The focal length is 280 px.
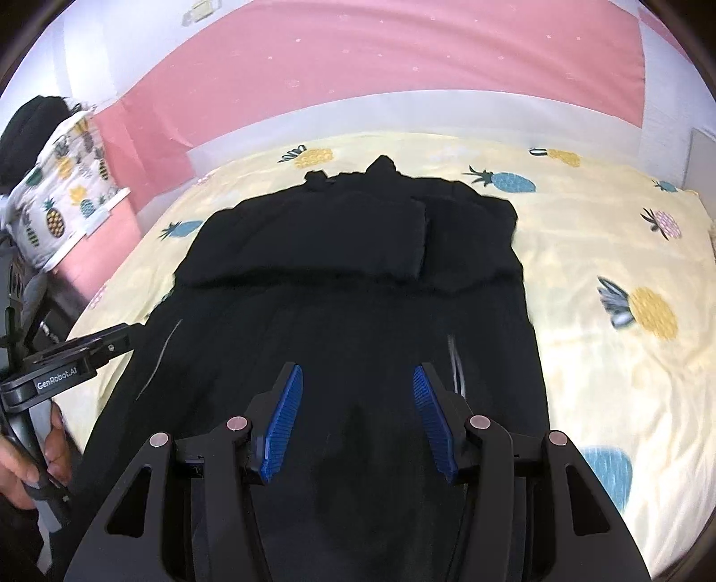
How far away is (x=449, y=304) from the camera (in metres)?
0.27

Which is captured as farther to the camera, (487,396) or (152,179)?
(152,179)

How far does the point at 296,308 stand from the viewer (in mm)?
298

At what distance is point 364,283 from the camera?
300mm

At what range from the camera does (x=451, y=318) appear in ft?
0.83

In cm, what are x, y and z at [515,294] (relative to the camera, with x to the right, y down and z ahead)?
(17.5, -0.6, 26.6)

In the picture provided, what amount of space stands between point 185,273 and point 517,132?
889mm

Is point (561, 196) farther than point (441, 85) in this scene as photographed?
No

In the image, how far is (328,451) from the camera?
0.18 meters

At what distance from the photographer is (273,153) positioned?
2.625 ft

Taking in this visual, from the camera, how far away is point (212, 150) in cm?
87.9

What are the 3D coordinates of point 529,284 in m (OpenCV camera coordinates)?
(0.224, -0.020, 0.306)

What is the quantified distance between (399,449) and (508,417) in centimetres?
9.3

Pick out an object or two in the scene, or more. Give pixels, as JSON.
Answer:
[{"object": "pineapple-print pillow", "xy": [58, 170]}]

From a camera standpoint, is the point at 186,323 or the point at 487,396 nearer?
the point at 487,396

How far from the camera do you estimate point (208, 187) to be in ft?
2.51

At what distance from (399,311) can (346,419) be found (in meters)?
0.12

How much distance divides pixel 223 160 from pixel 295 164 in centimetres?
45.6
